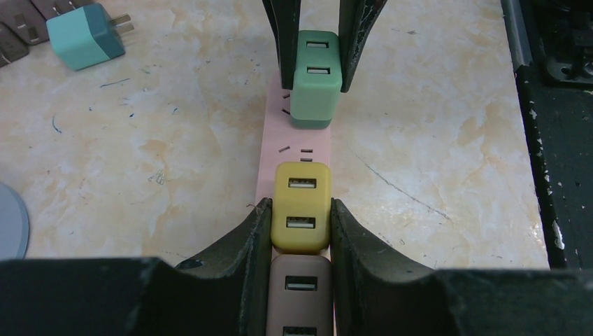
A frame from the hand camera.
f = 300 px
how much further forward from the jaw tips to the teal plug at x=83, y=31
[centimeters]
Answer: 15.4 centimeters
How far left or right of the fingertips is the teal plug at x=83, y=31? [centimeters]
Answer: left: 17.3 centimeters
